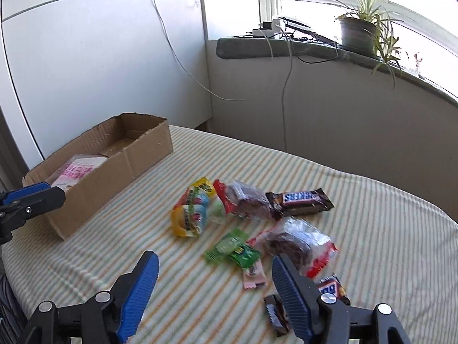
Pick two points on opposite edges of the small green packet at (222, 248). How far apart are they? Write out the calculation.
Real span ≈ 4.8 cm
Opposite edges: (208, 261), (243, 231)
Span in pixels = √((243 − 208)² + (261 − 231)²) = 46 px
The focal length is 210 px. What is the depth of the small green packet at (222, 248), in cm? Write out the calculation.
Depth = focal length × real span ÷ span in pixels = 210 × 4.8 ÷ 46 = 21.9 cm
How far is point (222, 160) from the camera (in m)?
0.336
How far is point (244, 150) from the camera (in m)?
0.351
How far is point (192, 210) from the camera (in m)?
0.241
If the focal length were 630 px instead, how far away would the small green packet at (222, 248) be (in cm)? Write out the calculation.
Depth = focal length × real span ÷ span in pixels = 630 × 4.8 ÷ 46 = 65.7 cm
